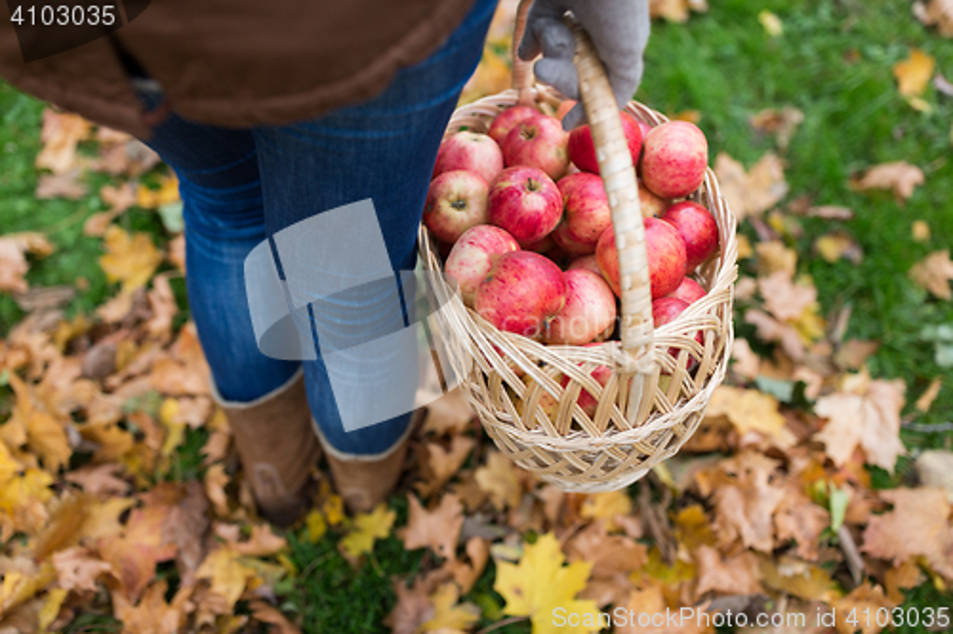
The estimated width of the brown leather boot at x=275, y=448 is 9.4 cm.
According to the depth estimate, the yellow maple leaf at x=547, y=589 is 90.0 cm from the camera.
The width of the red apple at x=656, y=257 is 8.0 cm.
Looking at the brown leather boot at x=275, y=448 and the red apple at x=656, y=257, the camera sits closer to the red apple.
